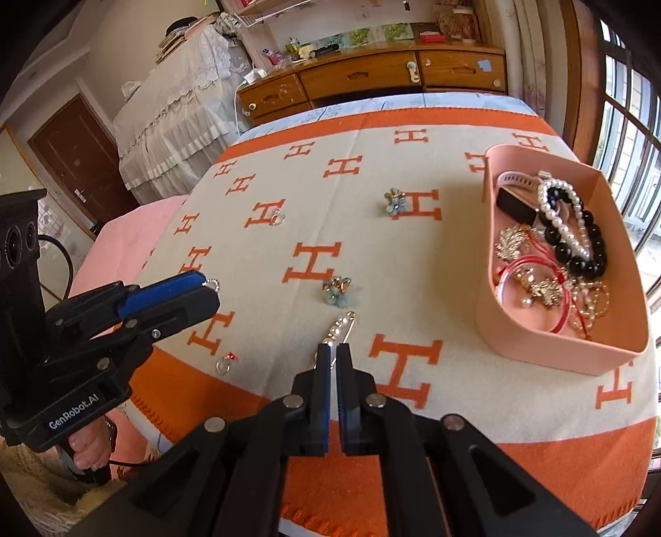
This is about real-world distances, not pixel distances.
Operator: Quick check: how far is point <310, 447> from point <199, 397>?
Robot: 0.166 meters.
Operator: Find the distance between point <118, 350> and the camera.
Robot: 0.077 meters.
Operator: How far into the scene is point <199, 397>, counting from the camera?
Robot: 0.182 meters.
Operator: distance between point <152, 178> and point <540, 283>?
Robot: 2.109 meters.
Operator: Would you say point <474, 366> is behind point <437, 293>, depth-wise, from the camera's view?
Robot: No.
